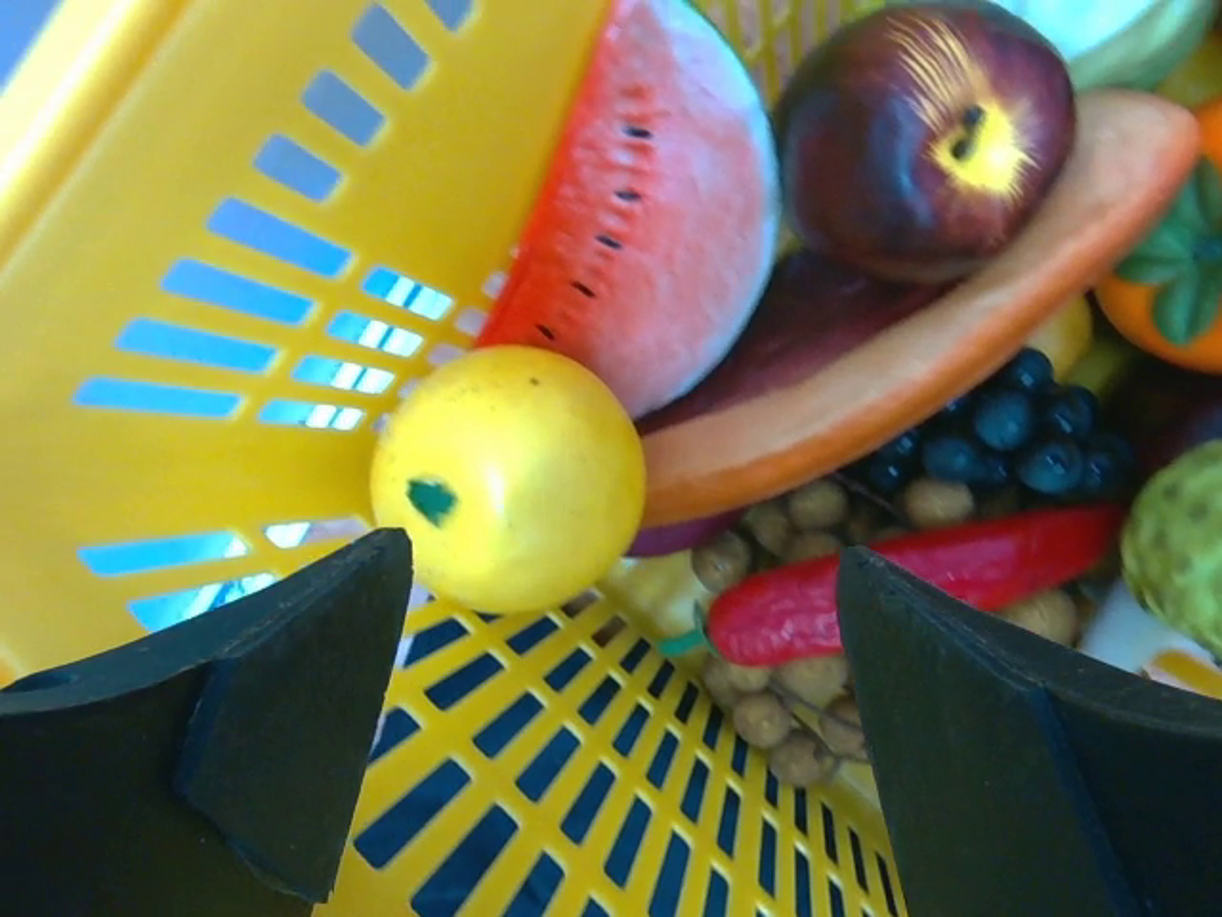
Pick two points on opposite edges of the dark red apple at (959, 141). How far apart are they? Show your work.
True span ≈ 7.4 cm
Opposite edges: (780, 151), (1076, 135)
Span in the image = √((1076 - 780)² + (151 - 135)²) = 296 px
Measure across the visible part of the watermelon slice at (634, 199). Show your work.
True span ≈ 7.3 cm
Opposite edges: (551, 166), (775, 255)
Span in the image = √((775 - 551)² + (255 - 166)²) = 241 px
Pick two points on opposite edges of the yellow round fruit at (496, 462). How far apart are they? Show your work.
True span ≈ 7.5 cm
Opposite edges: (431, 372), (587, 587)
Span in the image = √((587 - 431)² + (587 - 372)²) = 266 px
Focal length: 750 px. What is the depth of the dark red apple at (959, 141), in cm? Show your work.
Distance from the camera = focal length · true span / span in the image = 750 · 7.4 / 296 = 18.8 cm
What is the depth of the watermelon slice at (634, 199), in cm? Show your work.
Distance from the camera = focal length · true span / span in the image = 750 · 7.3 / 241 = 22.7 cm
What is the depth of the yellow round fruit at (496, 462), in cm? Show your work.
Distance from the camera = focal length · true span / span in the image = 750 · 7.5 / 266 = 21.1 cm
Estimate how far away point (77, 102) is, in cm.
11.7
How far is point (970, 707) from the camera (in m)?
0.091
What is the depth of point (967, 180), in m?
0.183
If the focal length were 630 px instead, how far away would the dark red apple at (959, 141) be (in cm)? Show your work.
Distance from the camera = focal length · true span / span in the image = 630 · 7.4 / 296 = 15.8 cm
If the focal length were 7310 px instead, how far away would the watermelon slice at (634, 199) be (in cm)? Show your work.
Distance from the camera = focal length · true span / span in the image = 7310 · 7.3 / 241 = 221.4 cm
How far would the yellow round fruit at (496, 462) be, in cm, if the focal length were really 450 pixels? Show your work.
Distance from the camera = focal length · true span / span in the image = 450 · 7.5 / 266 = 12.7 cm
